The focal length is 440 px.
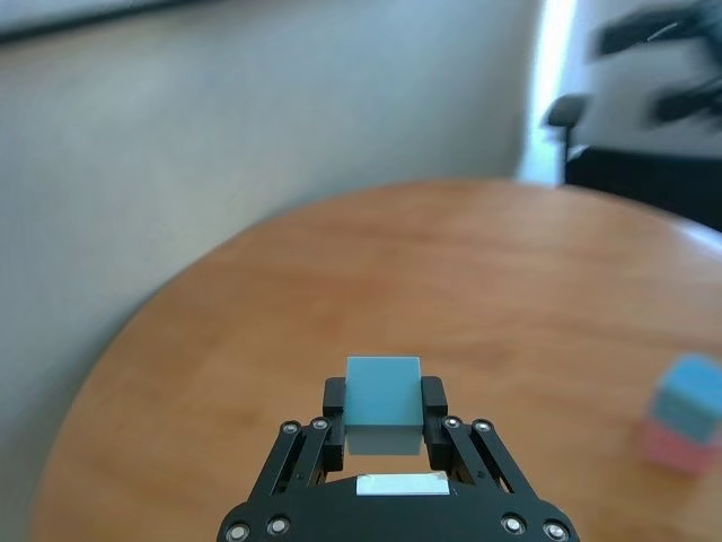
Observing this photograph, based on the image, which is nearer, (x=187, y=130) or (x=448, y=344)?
(x=448, y=344)

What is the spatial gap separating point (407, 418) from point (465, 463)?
0.117 feet

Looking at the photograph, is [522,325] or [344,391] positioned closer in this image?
[344,391]

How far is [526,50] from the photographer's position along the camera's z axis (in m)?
1.094

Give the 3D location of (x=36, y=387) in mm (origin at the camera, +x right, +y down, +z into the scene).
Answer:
(-294, 103, 403)

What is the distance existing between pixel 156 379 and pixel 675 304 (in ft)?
1.408

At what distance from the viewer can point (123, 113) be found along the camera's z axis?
395mm

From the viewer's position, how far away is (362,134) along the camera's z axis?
679 mm

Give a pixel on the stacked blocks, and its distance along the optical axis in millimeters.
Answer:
(685,414), 229 millimeters

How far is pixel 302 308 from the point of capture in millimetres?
412

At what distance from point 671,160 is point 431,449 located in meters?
1.369

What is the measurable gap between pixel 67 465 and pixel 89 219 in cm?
20.8

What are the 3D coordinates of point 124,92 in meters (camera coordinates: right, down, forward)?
(-0.206, -0.163, 0.390)

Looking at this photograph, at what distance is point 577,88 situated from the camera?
1.227m

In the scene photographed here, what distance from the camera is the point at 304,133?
57.9 cm

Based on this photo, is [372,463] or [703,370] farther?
[372,463]

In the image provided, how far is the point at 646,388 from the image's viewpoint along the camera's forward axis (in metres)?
0.299

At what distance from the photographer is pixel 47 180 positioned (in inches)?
14.29
